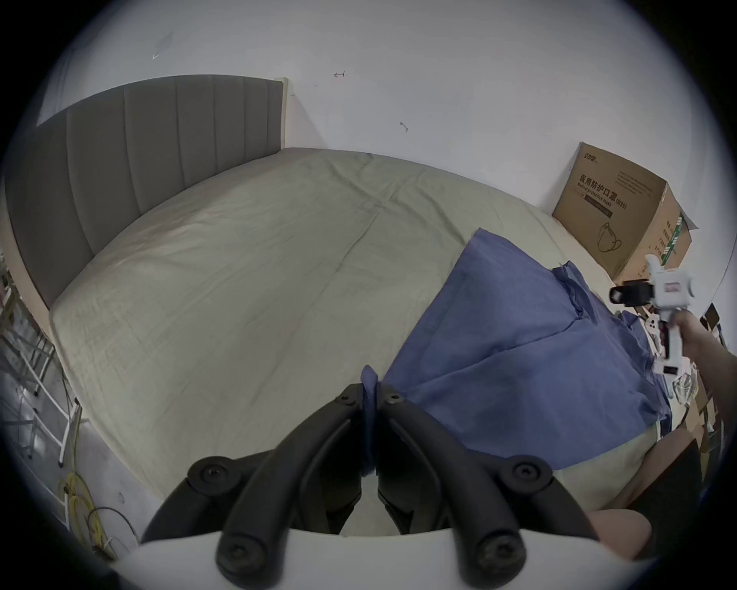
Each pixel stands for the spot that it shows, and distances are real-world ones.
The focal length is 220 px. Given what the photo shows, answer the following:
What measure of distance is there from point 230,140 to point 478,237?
815 mm

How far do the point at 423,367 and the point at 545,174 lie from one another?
1.281 metres

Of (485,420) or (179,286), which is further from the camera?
(179,286)

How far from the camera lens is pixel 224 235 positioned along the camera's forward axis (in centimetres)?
27.2

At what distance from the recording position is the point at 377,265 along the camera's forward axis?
263 millimetres

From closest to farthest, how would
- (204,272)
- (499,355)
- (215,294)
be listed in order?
(499,355), (215,294), (204,272)

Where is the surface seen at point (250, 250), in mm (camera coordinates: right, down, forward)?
(-153, -59, 253)

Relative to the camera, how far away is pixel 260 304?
196 millimetres

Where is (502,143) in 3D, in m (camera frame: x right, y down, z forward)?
(0.641, -0.731, 0.749)

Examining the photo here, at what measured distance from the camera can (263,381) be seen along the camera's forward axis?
5.71 inches

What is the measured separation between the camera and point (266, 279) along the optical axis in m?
0.221

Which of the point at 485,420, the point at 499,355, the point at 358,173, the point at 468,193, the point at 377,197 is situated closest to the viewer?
the point at 485,420

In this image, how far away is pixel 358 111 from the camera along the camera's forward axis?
2.541ft

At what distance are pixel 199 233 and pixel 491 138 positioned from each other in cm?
116.8

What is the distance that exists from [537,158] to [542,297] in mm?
1040

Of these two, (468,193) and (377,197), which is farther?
(468,193)

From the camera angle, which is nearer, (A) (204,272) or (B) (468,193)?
(A) (204,272)

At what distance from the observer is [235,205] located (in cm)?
34.6

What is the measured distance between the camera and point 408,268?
0.268 m

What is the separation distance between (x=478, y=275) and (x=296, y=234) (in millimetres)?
260

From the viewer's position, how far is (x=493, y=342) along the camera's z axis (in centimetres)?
19.1

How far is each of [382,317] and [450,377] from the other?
8.4cm

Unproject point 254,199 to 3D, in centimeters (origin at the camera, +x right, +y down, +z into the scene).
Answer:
(-22.7, -19.1, 36.9)
